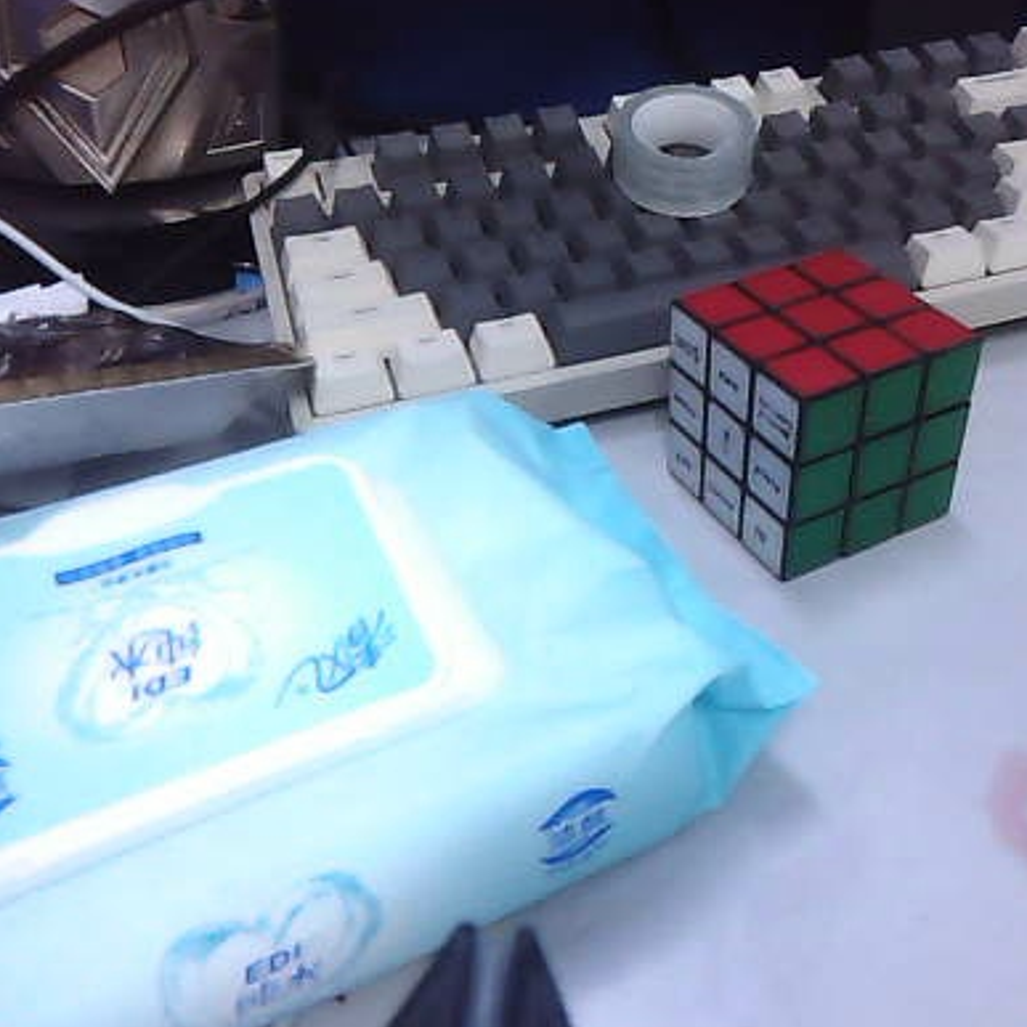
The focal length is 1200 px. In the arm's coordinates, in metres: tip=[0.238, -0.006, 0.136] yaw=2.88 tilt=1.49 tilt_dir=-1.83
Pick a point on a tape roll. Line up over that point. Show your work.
Tape roll: pixel (683, 152)
Where the gripper would land: below the picture
Offset right in the picture ≈ 0.025 m
Offset up in the picture ≈ 0.342 m
Picture right, in the arm's axes = (cos(yaw), sin(yaw)) = (cos(2.88), sin(2.88)) = (-0.966, 0.259)
Picture up, in the arm's axes = (-sin(yaw), cos(yaw)) = (-0.259, -0.966)
Move = offset right * picture right + offset up * picture up = 0.025 * (-0.966, 0.259) + 0.342 * (-0.259, -0.966) = (-0.113, -0.324) m
Goal = tip + move = (0.238, -0.006) + (-0.113, -0.324) = (0.125, -0.330) m
Length of the move = sqrt((-0.113)^2 + (-0.324)^2) = 0.343 m
Lined up before moving (within 0.02 m)? 0.343 >= 0.02, so no
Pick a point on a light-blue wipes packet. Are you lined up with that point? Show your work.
Light-blue wipes packet: pixel (192, 720)
Where the gripper would land: below the picture
Offset right in the picture ≈ -0.068 m
Offset up in the picture ≈ 0.087 m
Picture right, in the arm's axes = (cos(yaw), sin(yaw)) = (cos(2.88), sin(2.88)) = (-0.966, 0.259)
Picture up, in the arm's axes = (-sin(yaw), cos(yaw)) = (-0.259, -0.966)
Move = offset right * picture right + offset up * picture up = -0.068 * (-0.966, 0.259) + 0.087 * (-0.259, -0.966) = (0.043, -0.102) m
Goal = tip + move = (0.238, -0.006) + (0.043, -0.102) = (0.281, -0.108) m
Length of the move = sqrt(0.043^2 + (-0.102)^2) = 0.111 m
Lined up (within 0.02 m)? 0.111 >= 0.02, so no
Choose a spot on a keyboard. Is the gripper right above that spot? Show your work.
Keyboard: pixel (882, 189)
Where the gripper would land: below the picture
Offset right in the picture ≈ 0.090 m
Offset up in the picture ≈ 0.323 m
Picture right, in the arm's axes = (cos(yaw), sin(yaw)) = (cos(2.88), sin(2.88)) = (-0.966, 0.259)
Picture up, in the arm's axes = (-sin(yaw), cos(yaw)) = (-0.259, -0.966)
Move = offset right * picture right + offset up * picture up = 0.090 * (-0.966, 0.259) + 0.323 * (-0.259, -0.966) = (-0.171, -0.289) m
Goal = tip + move = (0.238, -0.006) + (-0.171, -0.289) = (0.067, -0.295) m
Length of the move = sqrt((-0.171)^2 + (-0.289)^2) = 0.336 m
Lined up (within 0.02 m)? 0.336 >= 0.02, so no
